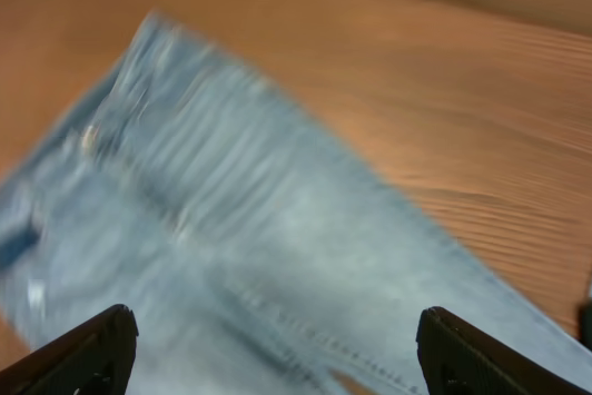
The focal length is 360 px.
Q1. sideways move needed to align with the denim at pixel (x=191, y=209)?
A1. Close to 106 mm left.

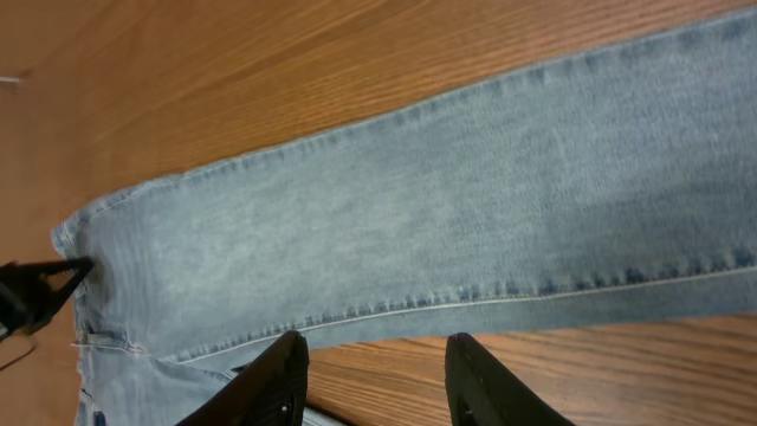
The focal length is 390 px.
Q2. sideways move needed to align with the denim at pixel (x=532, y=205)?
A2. Close to 98 mm right.

